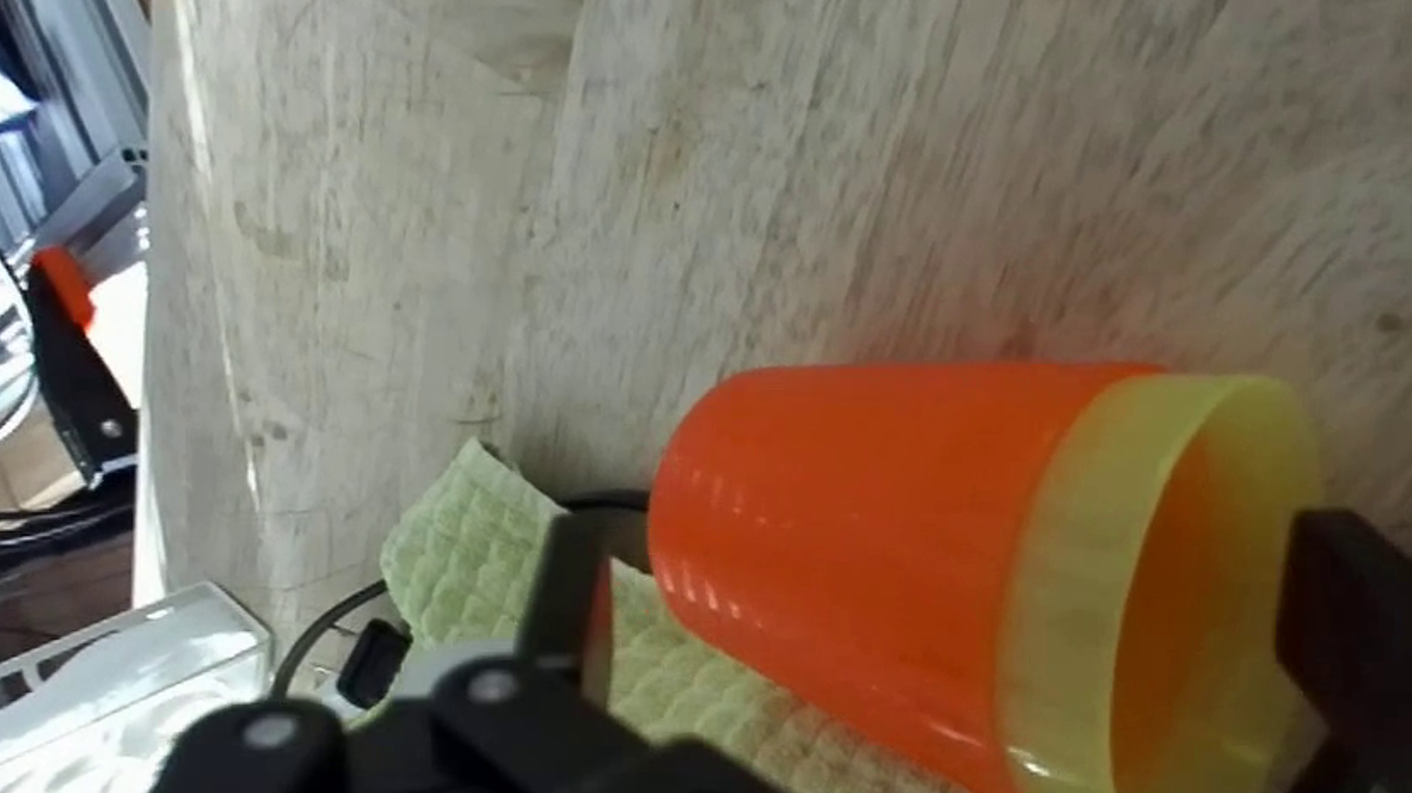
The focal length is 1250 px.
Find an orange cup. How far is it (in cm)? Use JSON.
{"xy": [971, 543], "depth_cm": 17.5}
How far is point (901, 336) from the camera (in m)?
0.253
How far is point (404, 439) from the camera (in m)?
0.367
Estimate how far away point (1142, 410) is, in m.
0.172
